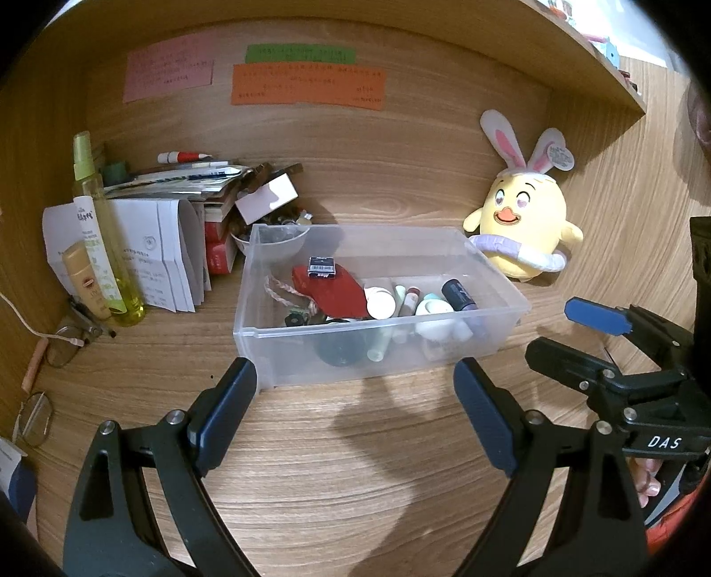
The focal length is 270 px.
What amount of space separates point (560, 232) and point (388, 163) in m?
0.284

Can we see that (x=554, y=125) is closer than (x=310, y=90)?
No

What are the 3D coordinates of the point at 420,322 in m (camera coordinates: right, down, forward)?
(0.049, 0.027, 0.194)

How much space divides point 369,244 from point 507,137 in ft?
0.981

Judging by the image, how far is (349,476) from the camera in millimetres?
160

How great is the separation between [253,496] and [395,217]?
420 mm

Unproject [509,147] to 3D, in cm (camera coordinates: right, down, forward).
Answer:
(25.4, -22.7, 34.9)

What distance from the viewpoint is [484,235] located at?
14.60 inches

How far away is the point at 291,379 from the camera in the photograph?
0.208 m

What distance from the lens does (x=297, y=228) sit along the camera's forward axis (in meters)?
0.294

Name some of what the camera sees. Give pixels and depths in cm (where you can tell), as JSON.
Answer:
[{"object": "red pouch", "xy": [329, 291], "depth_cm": 25.1}, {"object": "spray bottle", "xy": [100, 231]}, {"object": "white cap", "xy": [380, 304], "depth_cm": 20.4}, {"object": "dark tube", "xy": [460, 295], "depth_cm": 30.4}, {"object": "wooden desk", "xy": [356, 466], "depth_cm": 16.7}, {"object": "plush chick", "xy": [527, 235], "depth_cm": 32.7}]

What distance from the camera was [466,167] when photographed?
40.1 centimetres

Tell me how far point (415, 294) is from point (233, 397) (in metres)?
0.252

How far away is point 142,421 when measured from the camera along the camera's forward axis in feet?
0.517

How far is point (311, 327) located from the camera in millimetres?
176

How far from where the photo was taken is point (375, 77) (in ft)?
0.963

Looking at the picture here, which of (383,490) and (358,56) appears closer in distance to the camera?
(383,490)

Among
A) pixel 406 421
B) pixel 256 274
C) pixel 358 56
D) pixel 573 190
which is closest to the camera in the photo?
pixel 406 421
